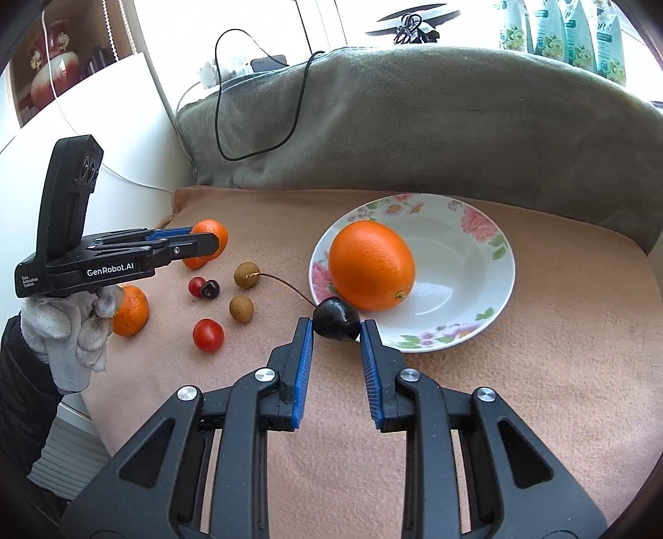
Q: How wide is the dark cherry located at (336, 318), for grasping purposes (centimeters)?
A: 2.3 centimeters.
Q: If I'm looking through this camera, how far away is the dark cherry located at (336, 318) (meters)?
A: 0.115 meters.
